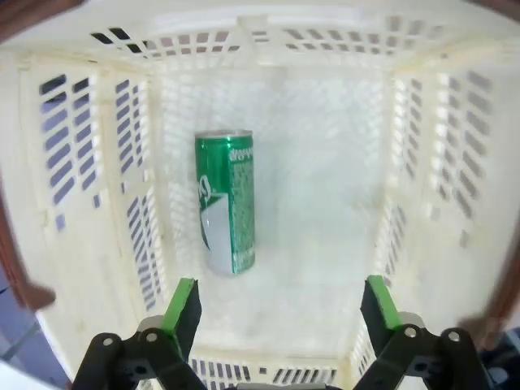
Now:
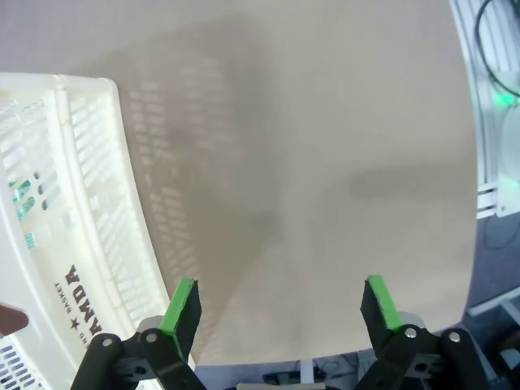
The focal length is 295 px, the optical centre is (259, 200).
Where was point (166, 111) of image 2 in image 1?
hidden
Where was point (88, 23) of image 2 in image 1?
out of view
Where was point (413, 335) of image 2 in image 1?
on the gripper
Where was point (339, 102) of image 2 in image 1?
out of view
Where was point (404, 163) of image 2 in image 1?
out of view
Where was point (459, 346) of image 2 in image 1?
on the gripper
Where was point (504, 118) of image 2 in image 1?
out of view
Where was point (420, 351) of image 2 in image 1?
on the gripper
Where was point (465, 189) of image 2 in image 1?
out of view
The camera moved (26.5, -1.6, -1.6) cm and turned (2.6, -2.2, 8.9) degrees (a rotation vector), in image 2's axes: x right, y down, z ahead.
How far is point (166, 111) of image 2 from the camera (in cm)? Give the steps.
Match in image 1: hidden, so can't triangulate
Depth by eye ≈ 26.4 cm
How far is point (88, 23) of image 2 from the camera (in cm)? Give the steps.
Match in image 1: out of view, so can't triangulate
Depth by eye ≈ 24.2 cm
